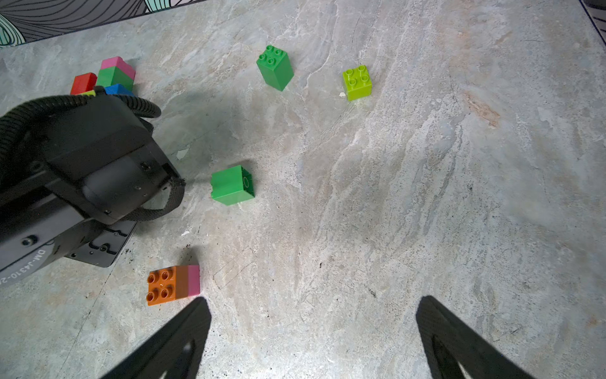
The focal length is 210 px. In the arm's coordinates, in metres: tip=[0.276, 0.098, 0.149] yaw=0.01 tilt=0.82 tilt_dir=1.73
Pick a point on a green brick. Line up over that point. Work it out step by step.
Green brick: at (232, 180)
Going straight down, the gripper lands at: (330, 285)
Offset right in the image: about -0.113 m
Offset up in the image: about 0.107 m
Image right, in the arm's axes = (cos(yaw), sin(yaw)) = (cos(0.01), sin(0.01)) = (1.000, 0.010)
Image up, in the arm's axes = (-sin(yaw), cos(yaw)) = (-0.010, 1.000)
Move = offset right * image right + offset up * image up = -0.113 * (1.000, 0.010) + 0.107 * (-0.010, 1.000) = (-0.114, 0.106) m
Target = tip + move = (0.276, 0.098) + (-0.114, 0.106) = (0.162, 0.204) m
Length of the move = sqrt((-0.114)^2 + 0.106^2) = 0.156 m
Lined up before moving (within 0.02 m)? 0.156 >= 0.02, so no
